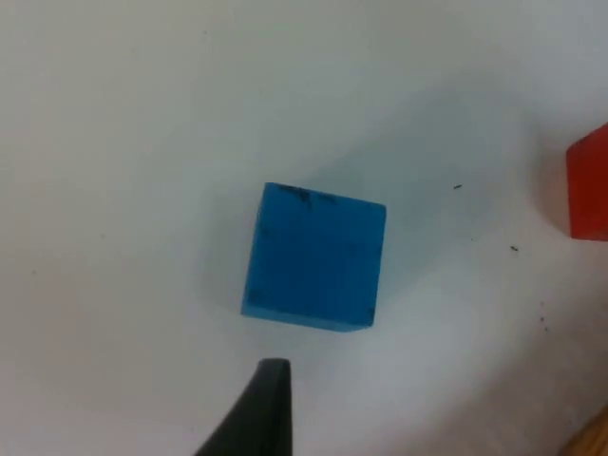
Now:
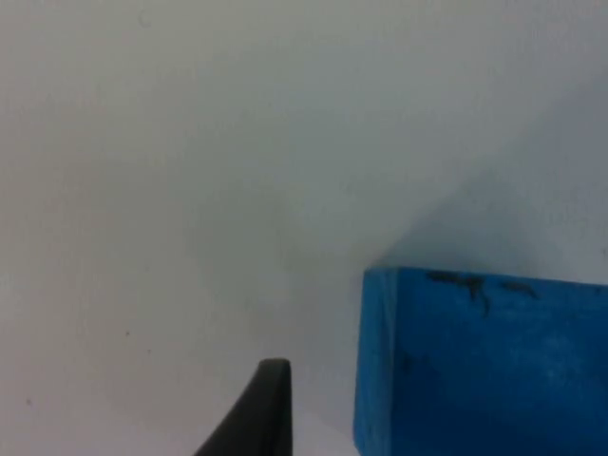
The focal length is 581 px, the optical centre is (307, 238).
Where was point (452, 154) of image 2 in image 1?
[318, 151]
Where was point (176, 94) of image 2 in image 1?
[150, 98]
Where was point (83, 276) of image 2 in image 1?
[79, 199]
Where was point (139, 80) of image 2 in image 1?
[128, 87]
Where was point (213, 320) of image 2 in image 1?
[159, 234]
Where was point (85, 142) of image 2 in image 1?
[89, 119]
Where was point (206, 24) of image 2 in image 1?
[174, 59]
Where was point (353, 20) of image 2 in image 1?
[265, 68]
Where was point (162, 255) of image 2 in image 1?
[131, 192]
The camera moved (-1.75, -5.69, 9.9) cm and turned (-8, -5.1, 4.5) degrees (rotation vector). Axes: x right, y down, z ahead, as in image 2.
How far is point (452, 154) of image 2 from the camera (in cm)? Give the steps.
Match in image 1: (318, 151)
Lens distortion: small
With the camera's turn undone = (318, 151) rotated by (8, 5.1, -4.5) degrees = (361, 62)
Disparity in y = 62 - 154 = -92 px
Pixels from centre = 62 - 238 = -176 px
Depth = (focal length * move down - pixels from centre * move ahead) / disparity = (581 * (-5.69) - (-176) * 9.9) / (-92) = (-3305.89 - (-1742.4)) / (-92) = -1563.49 / (-92) = 17.0 cm
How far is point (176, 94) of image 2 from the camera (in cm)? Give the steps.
Match in image 1: (150, 98)
Lens distortion: small
With the camera's turn undone = (150, 98) rotated by (8, 5.1, -4.5) degrees = (185, 24)
Disparity in y = 24 - 94 = -70 px
Pixels from centre = 24 - 238 = -214 px
Depth = (focal length * move down - pixels from centre * move ahead) / disparity = (581 * (-5.69) - (-214) * 9.9) / (-70) = (-3305.89 - (-2118.6)) / (-70) = -1187.29 / (-70) = 17.0 cm
